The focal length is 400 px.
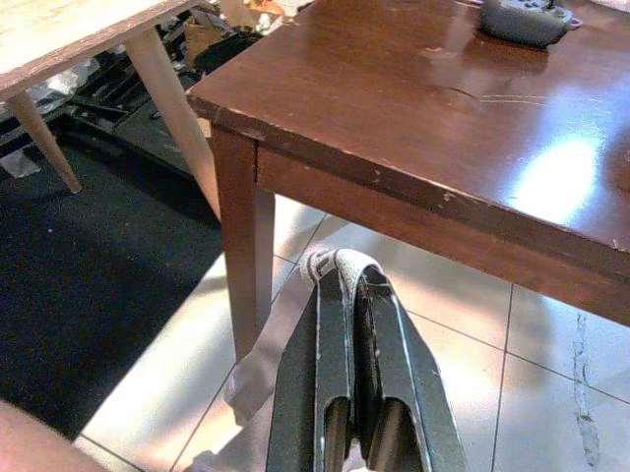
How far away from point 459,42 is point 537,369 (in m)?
0.873

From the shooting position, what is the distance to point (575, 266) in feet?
0.958

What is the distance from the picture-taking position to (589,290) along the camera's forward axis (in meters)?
0.303

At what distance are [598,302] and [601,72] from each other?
281 mm

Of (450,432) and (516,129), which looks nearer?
(450,432)

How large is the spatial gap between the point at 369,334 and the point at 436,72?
0.385 meters

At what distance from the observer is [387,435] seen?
7.0 centimetres

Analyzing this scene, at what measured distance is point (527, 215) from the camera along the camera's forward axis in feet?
0.917

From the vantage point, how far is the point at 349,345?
0.252 ft

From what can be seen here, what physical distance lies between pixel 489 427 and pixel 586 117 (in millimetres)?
744

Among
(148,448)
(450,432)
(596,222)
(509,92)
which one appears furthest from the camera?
(148,448)

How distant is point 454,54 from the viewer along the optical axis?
43.1 cm

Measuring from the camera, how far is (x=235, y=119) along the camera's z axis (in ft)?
1.082

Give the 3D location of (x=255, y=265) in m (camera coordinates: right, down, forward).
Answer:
(-0.079, 0.039, 0.495)

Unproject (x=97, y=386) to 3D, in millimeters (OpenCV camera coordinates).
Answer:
(-474, 329, 850)

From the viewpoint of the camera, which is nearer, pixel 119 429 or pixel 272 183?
pixel 272 183

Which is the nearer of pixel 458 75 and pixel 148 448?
pixel 458 75

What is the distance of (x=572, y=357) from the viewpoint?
3.394 ft

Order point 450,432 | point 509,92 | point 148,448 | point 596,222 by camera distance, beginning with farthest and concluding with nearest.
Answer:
point 148,448 → point 509,92 → point 596,222 → point 450,432

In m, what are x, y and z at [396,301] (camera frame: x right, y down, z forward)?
(0.017, 0.015, 0.087)

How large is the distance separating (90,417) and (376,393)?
0.949m

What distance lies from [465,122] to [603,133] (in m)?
0.131

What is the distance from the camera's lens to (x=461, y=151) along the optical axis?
0.318 m
